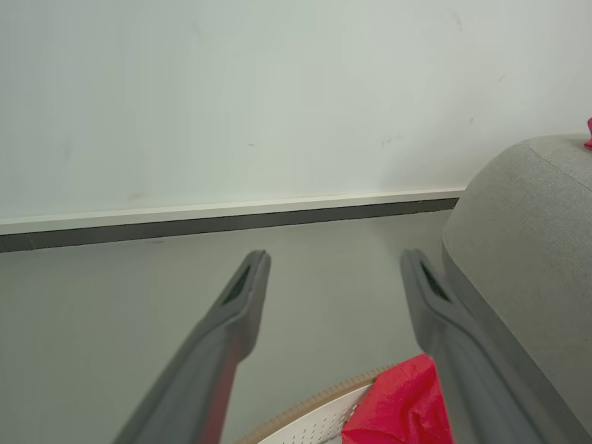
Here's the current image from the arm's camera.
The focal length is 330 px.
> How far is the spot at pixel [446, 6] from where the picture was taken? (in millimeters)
Its depth is about 517mm.
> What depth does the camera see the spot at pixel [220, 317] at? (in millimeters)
Roughly 81mm.
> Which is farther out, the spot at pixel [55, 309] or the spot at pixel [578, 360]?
The spot at pixel [55, 309] is deeper.
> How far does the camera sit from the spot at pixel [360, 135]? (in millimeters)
Close to 638mm.
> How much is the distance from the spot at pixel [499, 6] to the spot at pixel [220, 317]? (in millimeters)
Estimated: 714mm.
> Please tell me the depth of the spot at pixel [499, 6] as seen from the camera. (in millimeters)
About 534mm from the camera.
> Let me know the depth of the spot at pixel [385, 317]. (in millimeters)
566mm from the camera.
